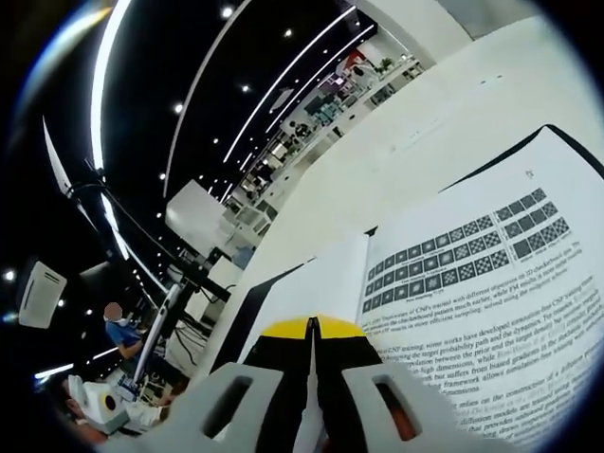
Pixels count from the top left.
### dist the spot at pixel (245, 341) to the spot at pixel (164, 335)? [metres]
~0.24 metres

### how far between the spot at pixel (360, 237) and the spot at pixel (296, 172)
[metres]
Approximately 2.45 metres.

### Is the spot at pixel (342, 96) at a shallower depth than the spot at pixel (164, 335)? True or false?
False

